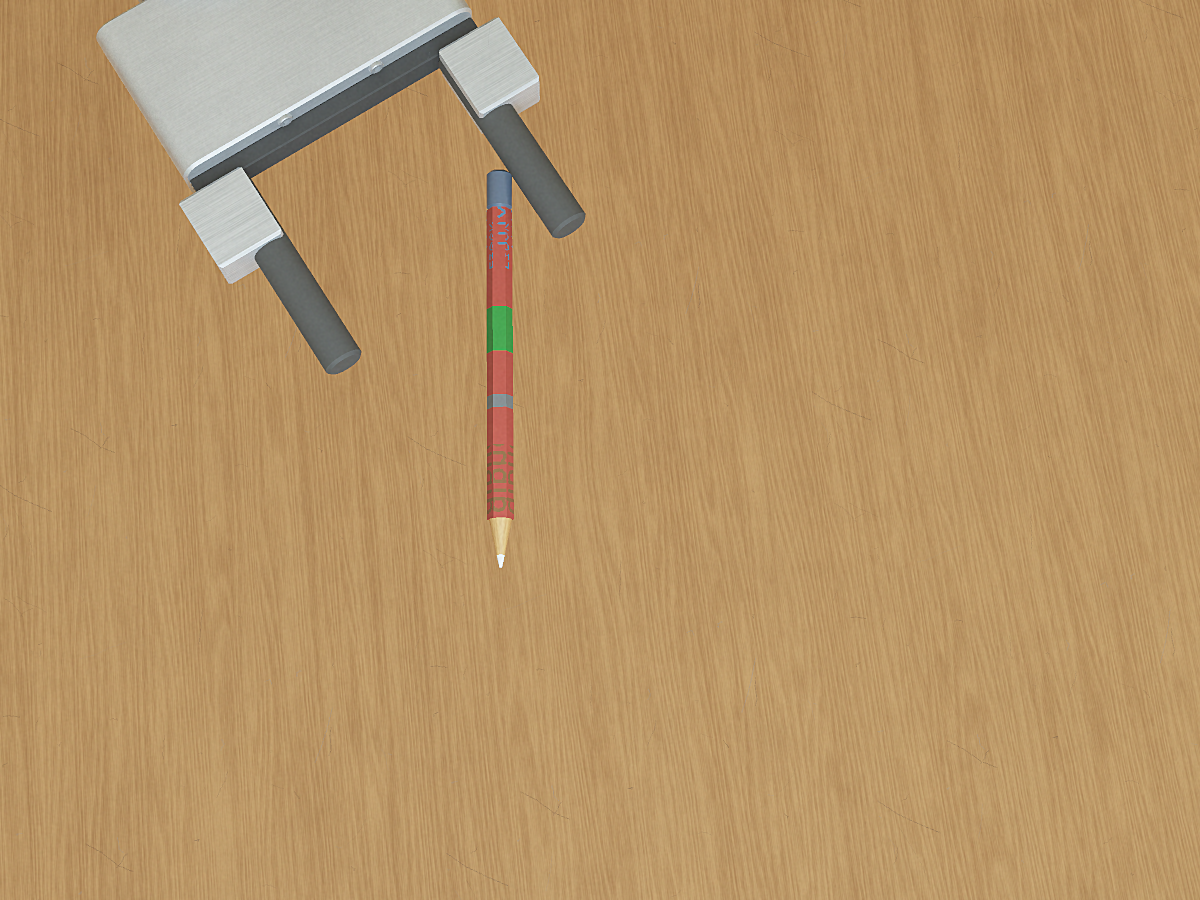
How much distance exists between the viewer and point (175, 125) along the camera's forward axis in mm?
558

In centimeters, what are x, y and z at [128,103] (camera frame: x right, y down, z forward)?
(-44.8, -32.9, 166.8)

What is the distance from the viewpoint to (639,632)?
1.530 metres

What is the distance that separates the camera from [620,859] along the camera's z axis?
58.13 inches

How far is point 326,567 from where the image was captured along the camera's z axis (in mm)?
1544

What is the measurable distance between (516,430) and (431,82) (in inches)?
14.08

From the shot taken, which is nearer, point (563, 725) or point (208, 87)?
point (208, 87)

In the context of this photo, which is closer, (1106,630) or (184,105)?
(184,105)

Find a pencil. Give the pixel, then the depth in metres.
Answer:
(499, 358), 0.553 metres

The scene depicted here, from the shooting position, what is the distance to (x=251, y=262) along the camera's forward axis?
0.562 meters

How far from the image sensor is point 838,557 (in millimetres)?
1551

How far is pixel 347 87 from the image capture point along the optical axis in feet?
1.869

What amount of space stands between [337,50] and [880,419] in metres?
1.081

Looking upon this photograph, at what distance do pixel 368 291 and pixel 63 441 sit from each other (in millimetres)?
305

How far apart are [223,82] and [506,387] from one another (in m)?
0.134

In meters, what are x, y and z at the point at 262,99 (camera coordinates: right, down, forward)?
(-0.108, -0.112, 0.561)

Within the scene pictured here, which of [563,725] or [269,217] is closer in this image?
[269,217]

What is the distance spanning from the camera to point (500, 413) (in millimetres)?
549
